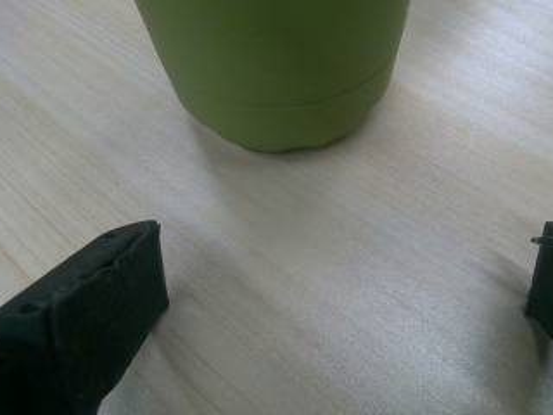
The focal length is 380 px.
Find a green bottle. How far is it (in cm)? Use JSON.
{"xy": [279, 64], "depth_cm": 8.0}
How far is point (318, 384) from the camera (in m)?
0.089
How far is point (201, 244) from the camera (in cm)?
10.5
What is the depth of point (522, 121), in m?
0.124
